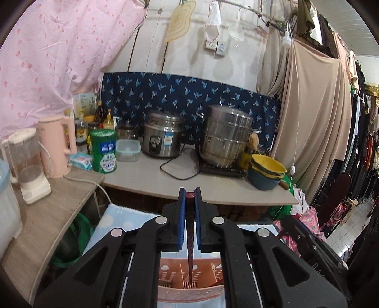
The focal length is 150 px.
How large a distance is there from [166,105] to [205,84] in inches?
12.42

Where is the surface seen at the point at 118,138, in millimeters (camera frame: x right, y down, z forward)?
(-477, -100, 893)

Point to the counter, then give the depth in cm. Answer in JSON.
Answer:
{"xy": [209, 185], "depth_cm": 69.8}

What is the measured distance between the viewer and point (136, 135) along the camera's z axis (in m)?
0.94

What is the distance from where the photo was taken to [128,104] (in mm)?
996

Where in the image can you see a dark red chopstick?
[190,249]

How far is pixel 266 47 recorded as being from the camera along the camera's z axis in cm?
88.0

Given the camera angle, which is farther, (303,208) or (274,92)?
(274,92)

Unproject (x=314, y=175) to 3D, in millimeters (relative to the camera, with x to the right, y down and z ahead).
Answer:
(1102, 193, 929)

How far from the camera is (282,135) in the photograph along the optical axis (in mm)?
976

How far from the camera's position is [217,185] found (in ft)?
2.33

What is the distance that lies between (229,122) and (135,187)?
532mm

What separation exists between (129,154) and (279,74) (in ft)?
4.01

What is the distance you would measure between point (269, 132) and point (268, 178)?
1.542 ft

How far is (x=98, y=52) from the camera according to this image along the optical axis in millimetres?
641

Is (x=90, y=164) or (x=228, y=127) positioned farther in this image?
(x=228, y=127)

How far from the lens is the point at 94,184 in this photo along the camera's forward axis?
1.520 feet

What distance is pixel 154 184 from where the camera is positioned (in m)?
0.62

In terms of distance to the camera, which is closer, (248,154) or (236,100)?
(248,154)
